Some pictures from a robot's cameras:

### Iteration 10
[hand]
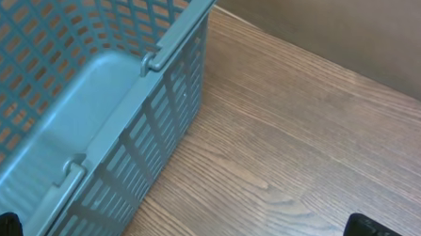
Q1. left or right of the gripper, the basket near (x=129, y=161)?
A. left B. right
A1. A


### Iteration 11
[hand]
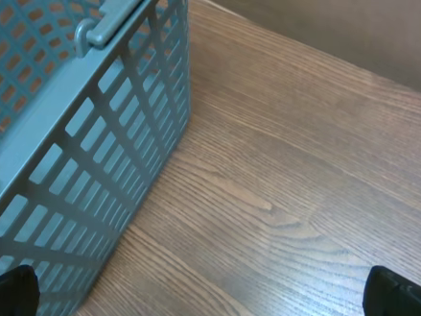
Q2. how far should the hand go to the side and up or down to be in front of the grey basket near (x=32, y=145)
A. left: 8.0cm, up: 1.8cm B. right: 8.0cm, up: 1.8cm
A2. A

